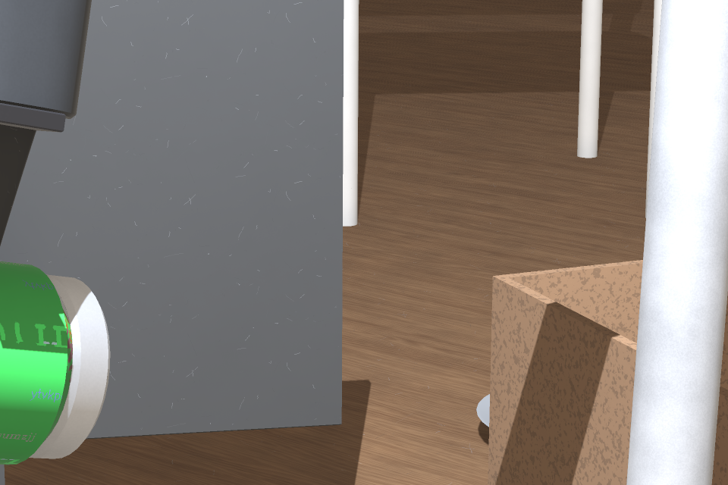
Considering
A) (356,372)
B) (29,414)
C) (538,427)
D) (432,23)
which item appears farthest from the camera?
(432,23)

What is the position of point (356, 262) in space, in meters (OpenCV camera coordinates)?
(-0.009, 0.022, 2.216)

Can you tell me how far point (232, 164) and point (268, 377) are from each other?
14.7 centimetres

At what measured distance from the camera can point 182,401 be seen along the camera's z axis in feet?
4.383

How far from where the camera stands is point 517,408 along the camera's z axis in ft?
4.219

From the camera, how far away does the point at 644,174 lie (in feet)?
8.810

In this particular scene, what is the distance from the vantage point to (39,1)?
642 millimetres

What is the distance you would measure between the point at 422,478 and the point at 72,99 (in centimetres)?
94.5

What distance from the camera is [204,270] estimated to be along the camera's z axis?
131.7cm

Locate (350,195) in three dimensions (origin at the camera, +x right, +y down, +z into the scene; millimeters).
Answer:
(-16, -56, 2375)

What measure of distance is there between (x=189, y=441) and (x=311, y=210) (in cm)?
38.5

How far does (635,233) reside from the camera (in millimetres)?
2361

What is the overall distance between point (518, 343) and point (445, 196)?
127.4 cm

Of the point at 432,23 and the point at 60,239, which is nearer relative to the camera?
the point at 60,239

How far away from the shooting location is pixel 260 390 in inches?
52.94

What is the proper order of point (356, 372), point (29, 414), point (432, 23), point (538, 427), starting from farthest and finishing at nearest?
1. point (432, 23)
2. point (356, 372)
3. point (538, 427)
4. point (29, 414)

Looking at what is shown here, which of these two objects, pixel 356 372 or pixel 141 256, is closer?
pixel 141 256

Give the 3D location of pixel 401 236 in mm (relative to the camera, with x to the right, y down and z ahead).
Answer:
(44, -7, 2334)

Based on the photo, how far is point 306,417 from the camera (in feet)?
4.447

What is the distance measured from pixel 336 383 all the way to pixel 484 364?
0.517 metres

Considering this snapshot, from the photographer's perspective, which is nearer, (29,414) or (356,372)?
(29,414)

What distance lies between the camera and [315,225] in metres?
1.325

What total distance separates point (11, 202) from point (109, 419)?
68.9cm
